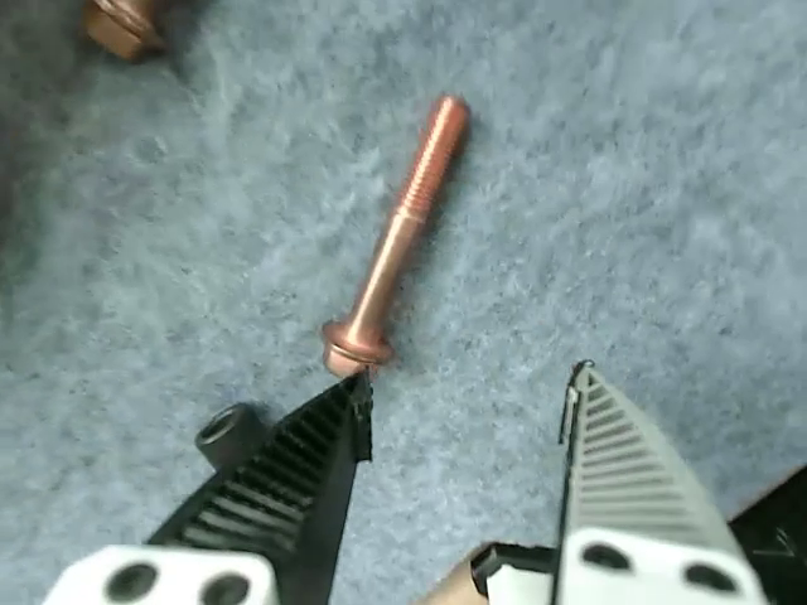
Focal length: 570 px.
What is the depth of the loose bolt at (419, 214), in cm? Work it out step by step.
Real size ≈ 7.1 cm
Endpoints: (339, 376), (468, 118)
Apparent size = √((468 - 339)² + (376 - 118)²) = 288 px
Depth = focal length · real size / apparent size = 570 · 7.1 / 288 = 14.1 cm
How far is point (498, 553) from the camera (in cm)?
18.2
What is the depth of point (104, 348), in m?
0.164
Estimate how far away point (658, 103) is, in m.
0.134
